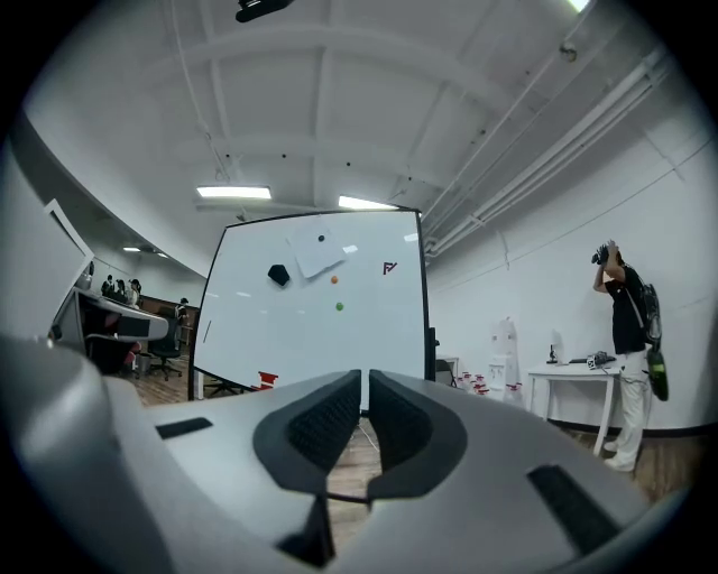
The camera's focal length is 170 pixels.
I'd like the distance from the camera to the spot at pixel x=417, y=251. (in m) Around 0.735 m
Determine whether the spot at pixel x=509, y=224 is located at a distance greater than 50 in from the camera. Yes
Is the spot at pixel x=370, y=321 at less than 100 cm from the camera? Yes
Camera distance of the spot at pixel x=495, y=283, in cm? Around 236.1 cm
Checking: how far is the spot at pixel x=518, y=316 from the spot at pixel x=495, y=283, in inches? Around 27.3 in
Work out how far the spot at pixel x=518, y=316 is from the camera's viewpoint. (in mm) Around 1861 mm
